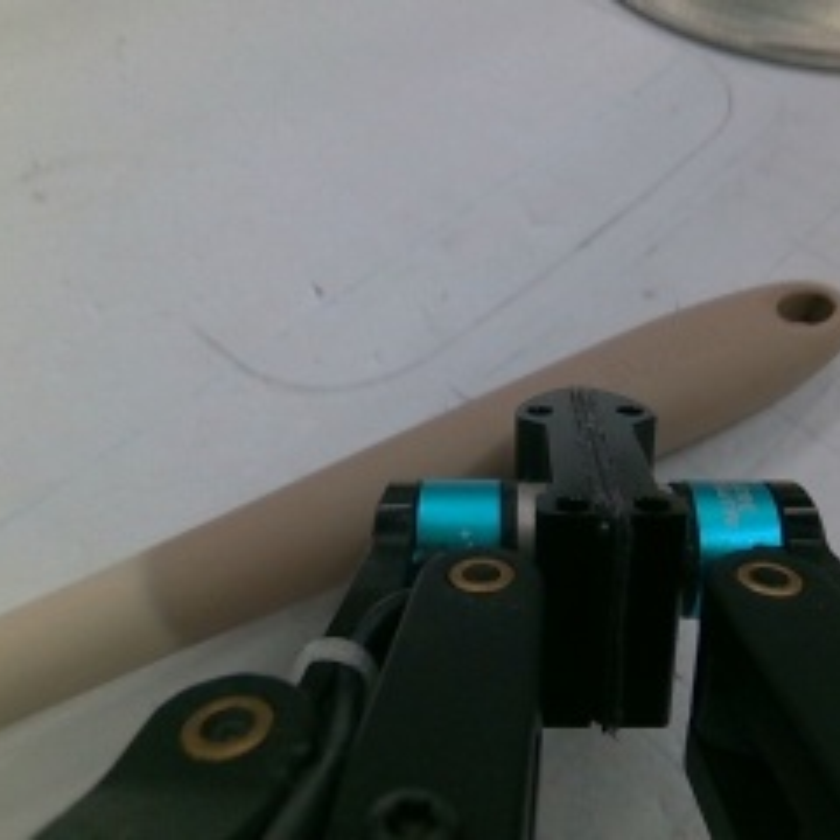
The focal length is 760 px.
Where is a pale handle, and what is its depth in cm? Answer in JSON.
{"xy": [712, 358], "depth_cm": 10.7}
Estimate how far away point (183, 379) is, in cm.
13.7
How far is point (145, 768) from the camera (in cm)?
5.2
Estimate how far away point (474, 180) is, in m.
0.17
